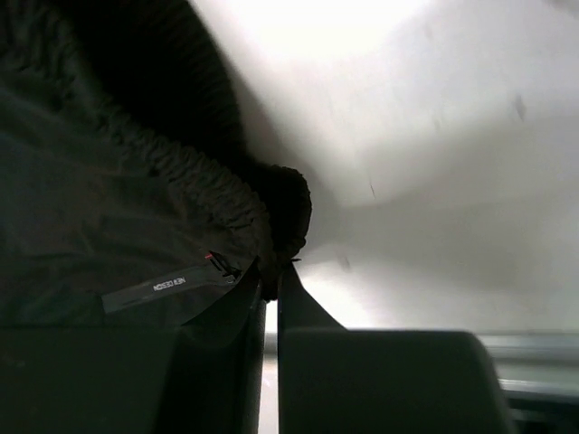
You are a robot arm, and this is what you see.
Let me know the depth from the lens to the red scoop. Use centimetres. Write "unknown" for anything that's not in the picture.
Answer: unknown
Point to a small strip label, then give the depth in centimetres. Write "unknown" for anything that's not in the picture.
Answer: (164, 287), 22.4 cm
